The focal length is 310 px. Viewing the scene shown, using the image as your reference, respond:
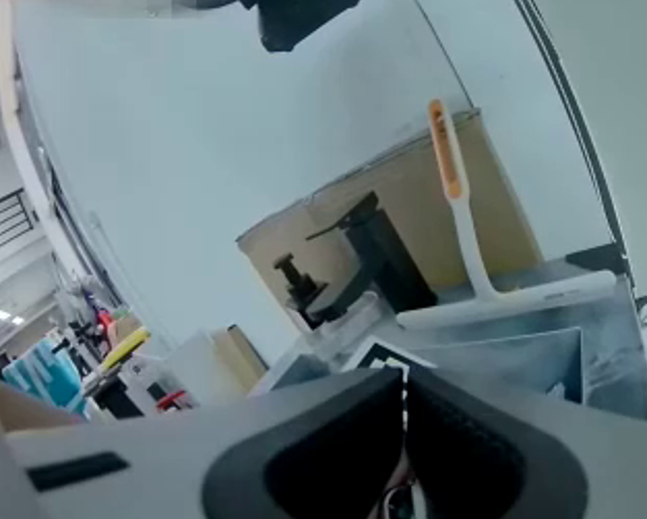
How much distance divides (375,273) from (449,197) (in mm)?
116

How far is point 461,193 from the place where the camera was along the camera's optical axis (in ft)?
0.943

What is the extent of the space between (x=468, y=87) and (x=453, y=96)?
0.024 meters

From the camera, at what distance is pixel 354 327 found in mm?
441

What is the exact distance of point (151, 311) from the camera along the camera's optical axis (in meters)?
1.770

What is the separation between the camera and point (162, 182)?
90.8cm

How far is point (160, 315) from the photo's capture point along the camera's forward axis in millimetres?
1684

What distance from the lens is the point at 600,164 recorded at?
1.109 ft

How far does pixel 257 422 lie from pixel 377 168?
0.384 meters

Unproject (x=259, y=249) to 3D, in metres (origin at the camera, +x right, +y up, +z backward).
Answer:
(-0.143, 0.022, -0.715)

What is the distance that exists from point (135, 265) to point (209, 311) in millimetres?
656

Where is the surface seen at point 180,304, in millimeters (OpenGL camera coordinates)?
(-600, -193, -1334)

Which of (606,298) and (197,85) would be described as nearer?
(606,298)

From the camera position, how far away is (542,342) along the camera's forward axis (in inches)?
9.25

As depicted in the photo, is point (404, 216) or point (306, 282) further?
point (306, 282)

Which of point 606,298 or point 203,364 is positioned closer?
point 606,298

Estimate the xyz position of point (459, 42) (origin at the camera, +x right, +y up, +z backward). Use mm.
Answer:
(136, 238, -268)

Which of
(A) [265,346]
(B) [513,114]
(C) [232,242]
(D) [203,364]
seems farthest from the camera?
(D) [203,364]

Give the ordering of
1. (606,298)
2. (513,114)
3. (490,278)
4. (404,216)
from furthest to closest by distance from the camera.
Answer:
(404,216) > (490,278) > (513,114) > (606,298)

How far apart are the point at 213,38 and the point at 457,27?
1.505 ft

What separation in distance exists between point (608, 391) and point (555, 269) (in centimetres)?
17.9

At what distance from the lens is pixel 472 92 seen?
0.287 meters

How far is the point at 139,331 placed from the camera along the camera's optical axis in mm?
2173
